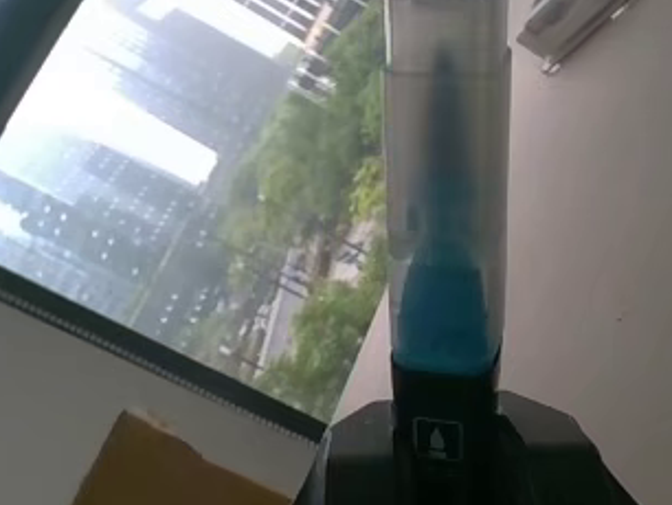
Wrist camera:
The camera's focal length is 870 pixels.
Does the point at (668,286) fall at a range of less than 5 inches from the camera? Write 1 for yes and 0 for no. 0
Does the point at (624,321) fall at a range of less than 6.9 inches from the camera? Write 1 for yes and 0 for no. 0
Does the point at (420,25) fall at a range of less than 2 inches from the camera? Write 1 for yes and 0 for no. 0
